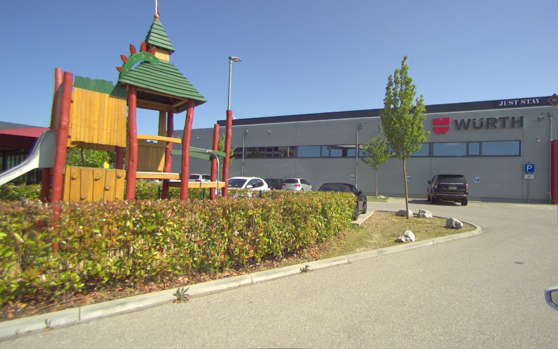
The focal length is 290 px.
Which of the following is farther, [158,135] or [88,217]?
[158,135]

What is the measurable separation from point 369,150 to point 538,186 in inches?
482

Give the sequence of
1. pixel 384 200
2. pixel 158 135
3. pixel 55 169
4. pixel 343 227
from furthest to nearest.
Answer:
pixel 384 200 > pixel 343 227 > pixel 158 135 > pixel 55 169

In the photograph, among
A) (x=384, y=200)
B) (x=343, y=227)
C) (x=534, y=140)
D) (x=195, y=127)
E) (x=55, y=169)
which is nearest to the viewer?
(x=55, y=169)

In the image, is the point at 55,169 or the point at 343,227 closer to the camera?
the point at 55,169

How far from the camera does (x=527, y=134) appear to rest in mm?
21166

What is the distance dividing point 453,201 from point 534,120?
362 inches

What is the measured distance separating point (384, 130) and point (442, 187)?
30.8ft

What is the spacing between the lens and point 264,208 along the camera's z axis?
4634 millimetres

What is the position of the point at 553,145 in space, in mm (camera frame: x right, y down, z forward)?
(19065, -2099, 20047)

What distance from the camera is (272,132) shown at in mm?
29582

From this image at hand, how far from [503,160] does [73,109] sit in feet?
86.7

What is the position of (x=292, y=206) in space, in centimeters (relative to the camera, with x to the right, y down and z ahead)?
(19, 50, 493)

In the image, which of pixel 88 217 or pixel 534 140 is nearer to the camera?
pixel 88 217

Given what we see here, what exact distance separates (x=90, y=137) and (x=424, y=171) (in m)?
24.0

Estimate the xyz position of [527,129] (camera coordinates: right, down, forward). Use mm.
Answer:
(18232, -3339, 21155)

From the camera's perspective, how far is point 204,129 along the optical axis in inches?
1301

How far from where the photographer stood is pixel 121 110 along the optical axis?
597 centimetres

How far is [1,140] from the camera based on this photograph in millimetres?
11526

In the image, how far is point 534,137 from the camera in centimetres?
2088

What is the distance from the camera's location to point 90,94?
5.64 metres

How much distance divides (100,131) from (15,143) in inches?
383

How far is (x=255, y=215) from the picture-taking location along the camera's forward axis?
455 centimetres
